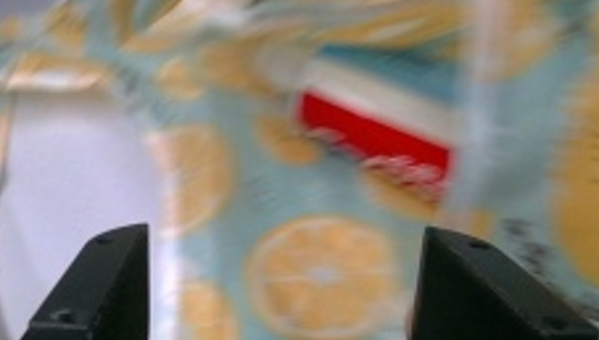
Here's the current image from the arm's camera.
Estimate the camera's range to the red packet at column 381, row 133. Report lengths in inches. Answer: 8.7 in
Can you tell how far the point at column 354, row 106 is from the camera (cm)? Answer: 22.9 cm
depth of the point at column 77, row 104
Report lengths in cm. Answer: 23.9 cm
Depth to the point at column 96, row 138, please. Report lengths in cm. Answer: 22.8 cm
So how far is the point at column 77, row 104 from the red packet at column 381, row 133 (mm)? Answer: 127 mm
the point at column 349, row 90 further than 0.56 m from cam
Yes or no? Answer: no
